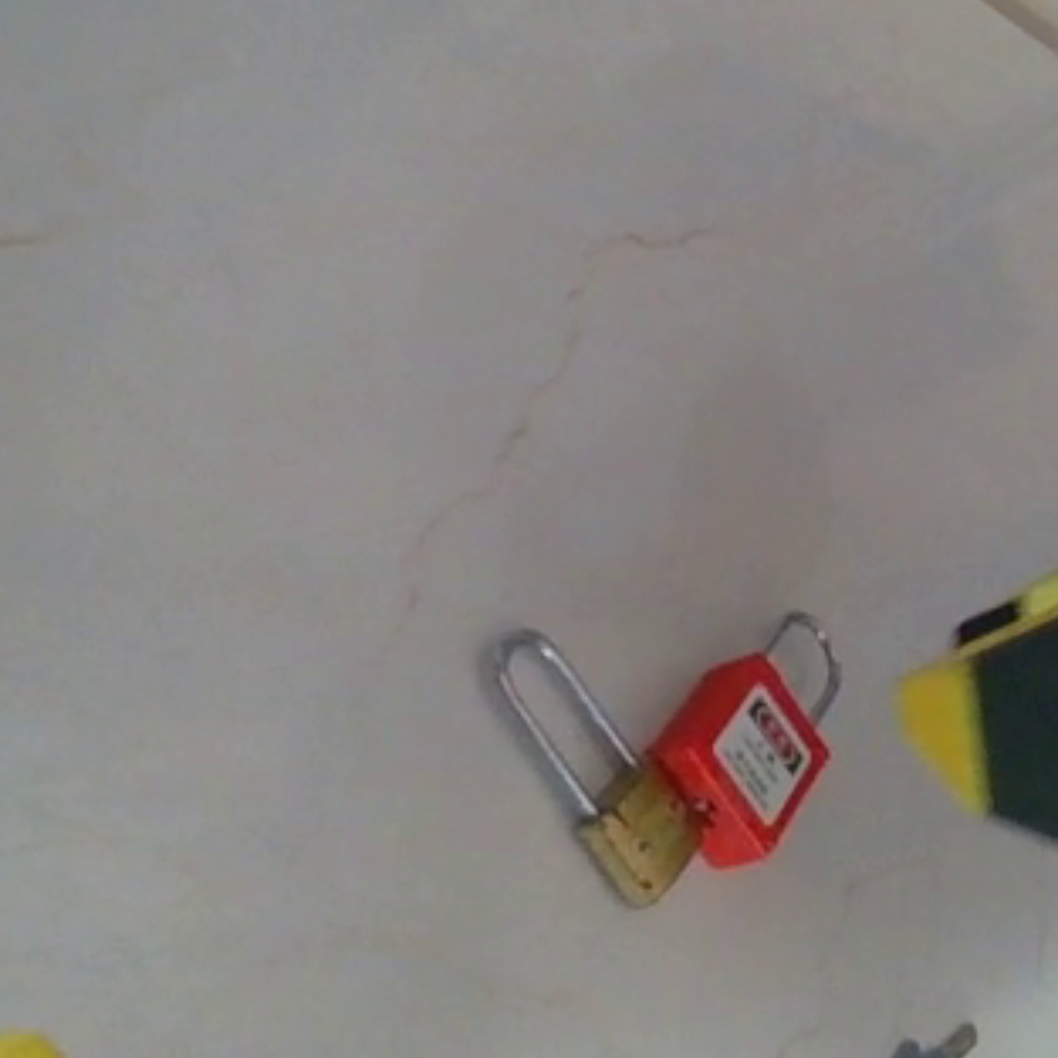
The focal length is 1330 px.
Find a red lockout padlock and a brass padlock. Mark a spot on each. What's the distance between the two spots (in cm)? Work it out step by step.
Red lockout padlock: pixel (741, 752), depth ≈ 34.7 cm
Brass padlock: pixel (637, 826), depth ≈ 32.5 cm
Gap across the image ≈ 3.0 cm
Depth gap = 34.7 - 32.5 = 2.2 cm
Straight-line distance = √(gap across the image² + depth gap²) = √(3.0² + 2.2²) = 3.7 cm
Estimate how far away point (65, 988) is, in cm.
23.0
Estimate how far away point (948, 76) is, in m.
0.63
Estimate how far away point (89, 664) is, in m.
0.25
